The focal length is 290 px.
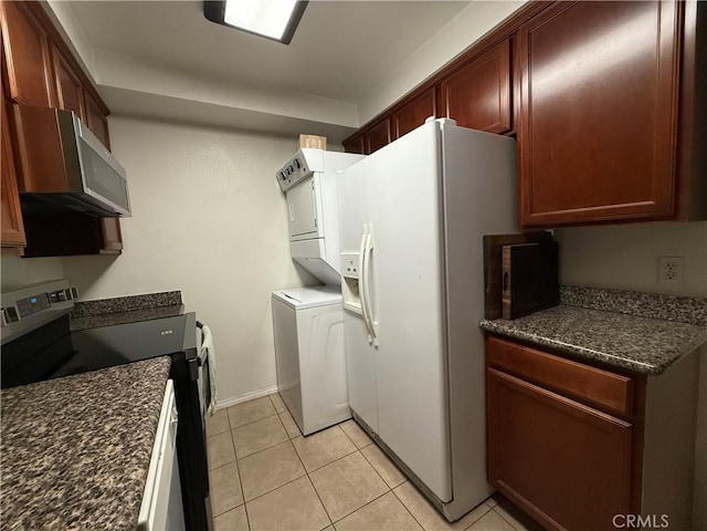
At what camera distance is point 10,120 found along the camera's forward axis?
836 millimetres

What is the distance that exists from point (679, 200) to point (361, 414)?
6.15ft

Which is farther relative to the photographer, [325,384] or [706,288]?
[325,384]

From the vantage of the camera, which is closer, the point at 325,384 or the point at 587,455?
the point at 587,455

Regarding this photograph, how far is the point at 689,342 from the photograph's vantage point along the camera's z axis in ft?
3.22

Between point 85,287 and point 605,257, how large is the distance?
125 inches

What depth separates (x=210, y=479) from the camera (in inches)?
66.2

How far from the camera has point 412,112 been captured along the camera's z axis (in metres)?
1.94

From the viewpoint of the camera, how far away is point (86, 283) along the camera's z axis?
6.57ft

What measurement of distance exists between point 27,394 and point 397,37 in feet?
7.50

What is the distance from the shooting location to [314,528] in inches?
53.1

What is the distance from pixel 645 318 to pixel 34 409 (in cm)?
222

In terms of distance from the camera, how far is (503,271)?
1.33 m

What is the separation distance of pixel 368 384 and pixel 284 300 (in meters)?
0.84

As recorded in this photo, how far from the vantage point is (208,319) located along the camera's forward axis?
2.34 m

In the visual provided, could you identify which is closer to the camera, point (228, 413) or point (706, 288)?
point (706, 288)

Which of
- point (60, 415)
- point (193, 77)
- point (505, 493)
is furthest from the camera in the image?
point (193, 77)

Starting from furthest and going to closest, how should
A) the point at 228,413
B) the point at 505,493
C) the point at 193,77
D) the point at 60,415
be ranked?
1. the point at 228,413
2. the point at 193,77
3. the point at 505,493
4. the point at 60,415

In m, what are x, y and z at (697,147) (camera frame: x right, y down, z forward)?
(1.14, -0.39, 0.95)

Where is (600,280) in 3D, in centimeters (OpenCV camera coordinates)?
(123, 7, 143)

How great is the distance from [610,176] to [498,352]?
82 cm

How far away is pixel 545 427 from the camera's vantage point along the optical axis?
114 centimetres

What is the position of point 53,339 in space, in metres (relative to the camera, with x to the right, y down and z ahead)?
(-1.41, 0.34, 1.34)
